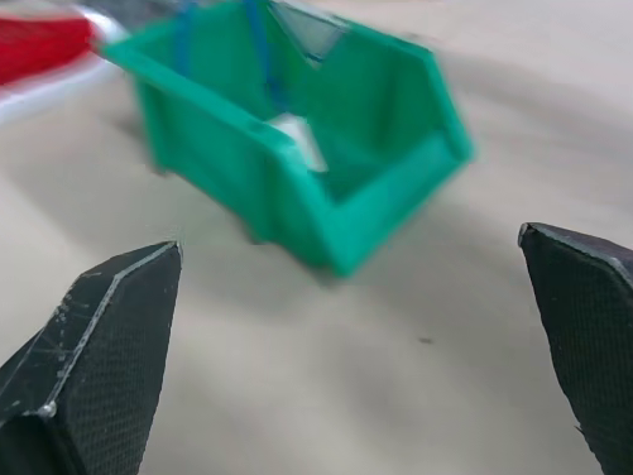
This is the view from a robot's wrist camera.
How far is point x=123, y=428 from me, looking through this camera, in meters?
0.071 m.
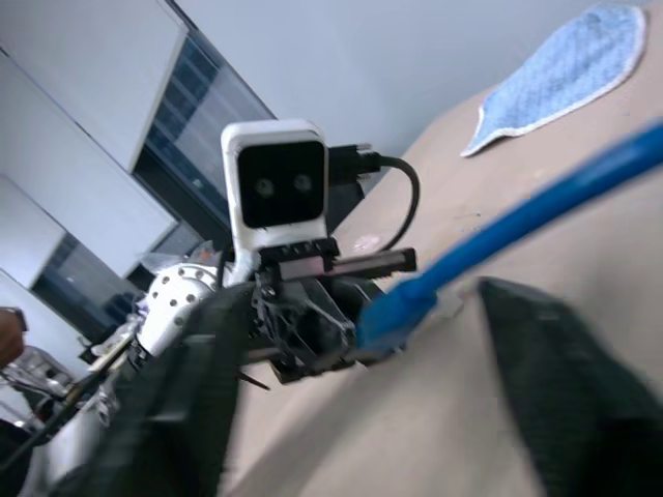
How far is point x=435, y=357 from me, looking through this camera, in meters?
0.277 m.
